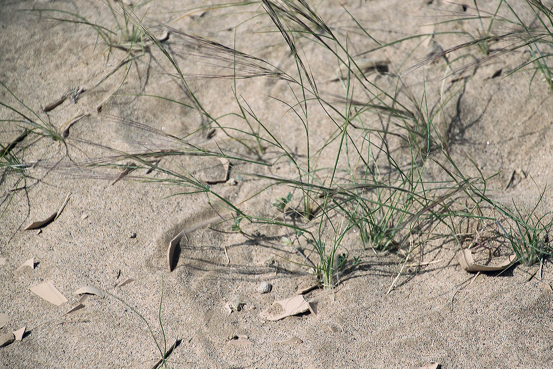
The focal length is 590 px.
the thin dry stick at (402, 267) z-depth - 0.59 meters
